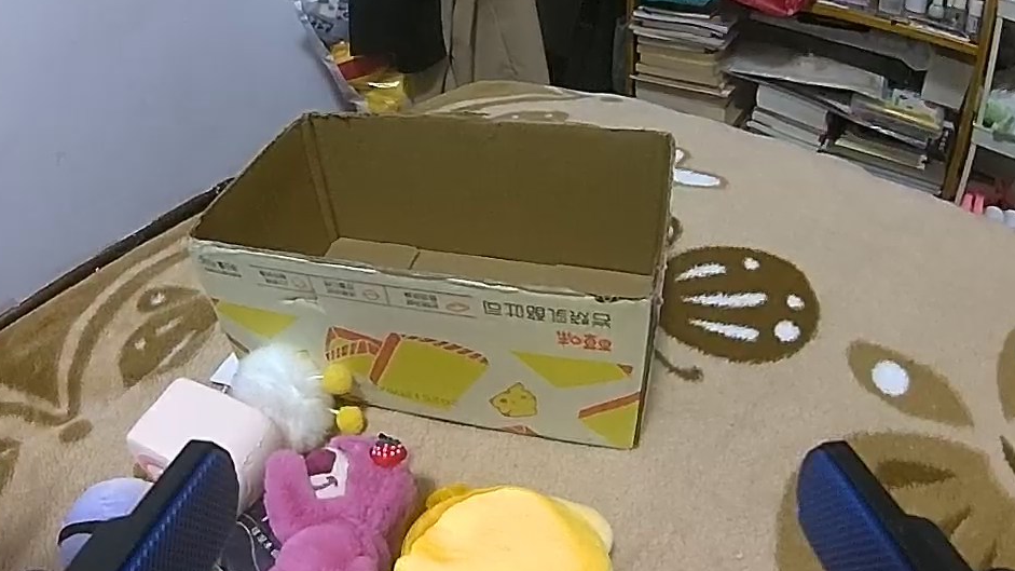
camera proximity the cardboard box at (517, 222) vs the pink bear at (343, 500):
the pink bear
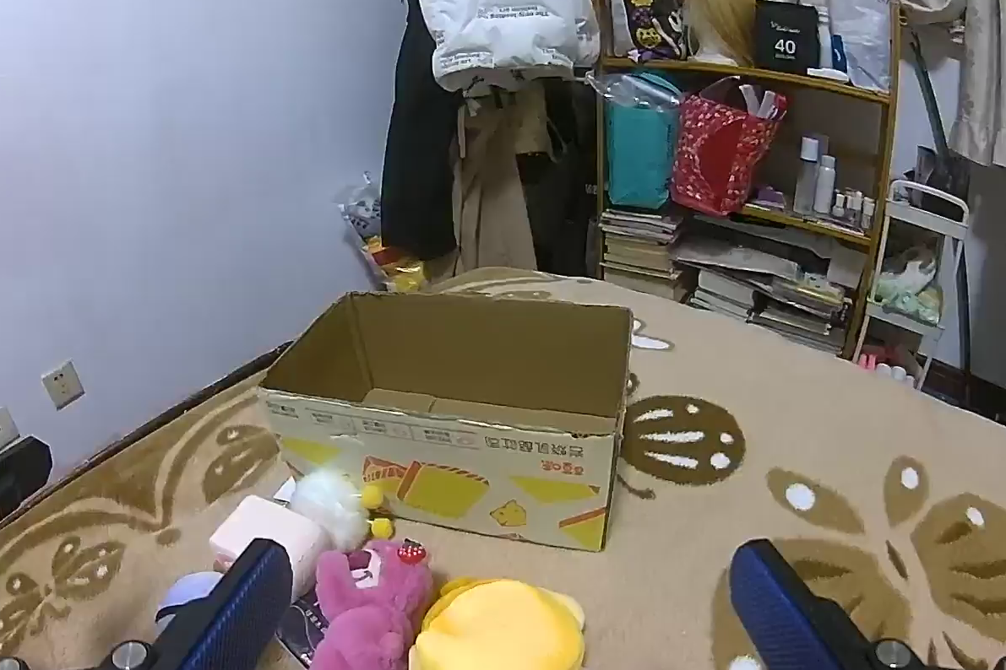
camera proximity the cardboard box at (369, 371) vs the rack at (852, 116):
the cardboard box
